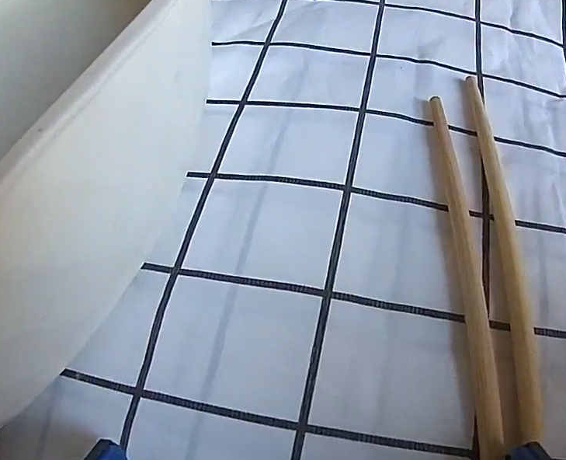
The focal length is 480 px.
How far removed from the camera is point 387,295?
0.13 meters

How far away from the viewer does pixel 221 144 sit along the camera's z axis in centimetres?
17.2

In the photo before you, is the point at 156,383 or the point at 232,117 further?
the point at 232,117

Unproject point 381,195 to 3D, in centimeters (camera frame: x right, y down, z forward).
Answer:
(3.2, -1.2, 15.3)

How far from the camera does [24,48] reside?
0.622 ft

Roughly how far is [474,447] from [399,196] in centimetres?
8.2

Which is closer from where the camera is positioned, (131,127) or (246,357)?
(131,127)

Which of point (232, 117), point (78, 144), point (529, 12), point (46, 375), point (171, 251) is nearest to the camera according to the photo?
point (78, 144)

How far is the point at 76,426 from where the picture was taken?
0.12 m

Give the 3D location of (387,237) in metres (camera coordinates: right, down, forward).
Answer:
(0.032, 0.002, 0.144)

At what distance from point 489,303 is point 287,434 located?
0.07m

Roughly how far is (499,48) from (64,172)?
19.6cm

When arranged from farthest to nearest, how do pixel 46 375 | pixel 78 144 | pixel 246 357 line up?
1. pixel 246 357
2. pixel 46 375
3. pixel 78 144

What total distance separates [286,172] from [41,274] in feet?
0.31

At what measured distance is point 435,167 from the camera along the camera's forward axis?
159 millimetres

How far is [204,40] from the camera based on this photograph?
0.12 metres

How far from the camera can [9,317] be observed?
79 millimetres

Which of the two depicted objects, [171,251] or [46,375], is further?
[171,251]

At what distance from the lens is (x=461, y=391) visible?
11.6cm

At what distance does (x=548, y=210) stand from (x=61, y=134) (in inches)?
5.82

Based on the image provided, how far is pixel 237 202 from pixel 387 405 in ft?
0.26

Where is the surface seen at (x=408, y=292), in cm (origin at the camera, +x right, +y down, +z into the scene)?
(3.6, 1.8, 13.3)

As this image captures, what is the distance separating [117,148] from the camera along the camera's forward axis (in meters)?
0.09
